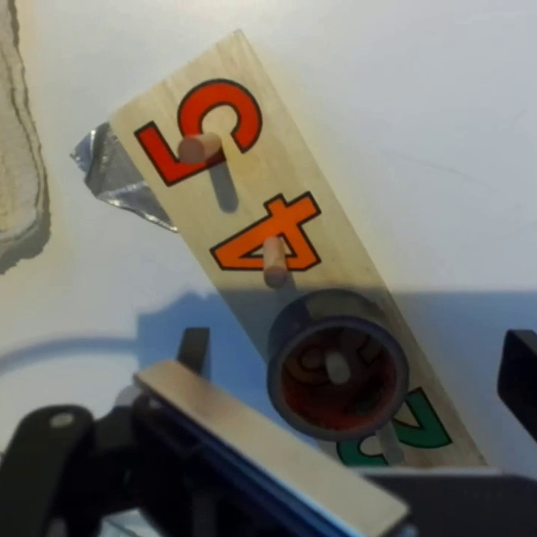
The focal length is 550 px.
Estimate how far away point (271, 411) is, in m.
0.225
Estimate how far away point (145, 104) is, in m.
0.181
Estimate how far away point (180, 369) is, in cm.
12.2
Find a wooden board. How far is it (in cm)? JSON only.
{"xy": [217, 98], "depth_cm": 17.9}
